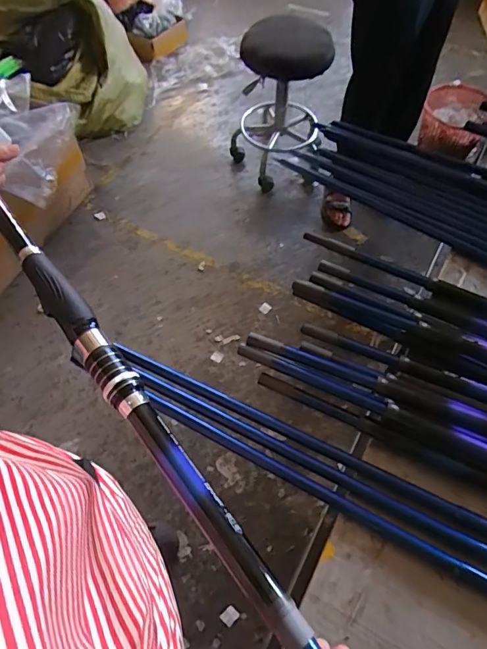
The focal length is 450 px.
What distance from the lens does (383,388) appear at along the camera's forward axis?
50.0cm

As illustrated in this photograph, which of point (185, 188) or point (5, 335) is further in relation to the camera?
point (185, 188)

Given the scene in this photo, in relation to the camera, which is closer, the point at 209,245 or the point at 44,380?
the point at 44,380

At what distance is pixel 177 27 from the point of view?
2203 millimetres

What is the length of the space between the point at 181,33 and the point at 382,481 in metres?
2.427

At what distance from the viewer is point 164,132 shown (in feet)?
6.557

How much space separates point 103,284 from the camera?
5.192 feet

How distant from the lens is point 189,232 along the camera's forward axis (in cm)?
172.4

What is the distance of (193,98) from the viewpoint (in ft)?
6.819

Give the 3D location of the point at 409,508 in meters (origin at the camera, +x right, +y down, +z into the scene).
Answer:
(0.173, 0.193, 0.469)

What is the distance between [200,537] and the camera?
116.8 cm

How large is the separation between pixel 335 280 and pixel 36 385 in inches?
44.83

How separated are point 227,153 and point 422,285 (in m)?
1.476

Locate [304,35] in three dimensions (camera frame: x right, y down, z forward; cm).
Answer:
(19.4, -92.1, 142.9)

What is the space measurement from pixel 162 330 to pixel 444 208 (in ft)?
3.269

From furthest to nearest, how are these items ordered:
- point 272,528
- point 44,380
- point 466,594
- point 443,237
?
point 44,380 > point 272,528 > point 443,237 > point 466,594

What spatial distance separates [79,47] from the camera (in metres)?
1.637

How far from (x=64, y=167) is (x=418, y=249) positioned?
4.255 ft

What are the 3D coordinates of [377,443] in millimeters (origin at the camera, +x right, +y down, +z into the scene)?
(150, 133, 500)

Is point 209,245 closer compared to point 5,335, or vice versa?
point 5,335

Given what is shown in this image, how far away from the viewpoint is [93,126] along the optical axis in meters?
1.764

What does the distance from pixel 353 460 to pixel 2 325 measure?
1429 mm

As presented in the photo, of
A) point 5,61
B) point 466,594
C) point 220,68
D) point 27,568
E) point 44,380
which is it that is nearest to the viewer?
point 27,568
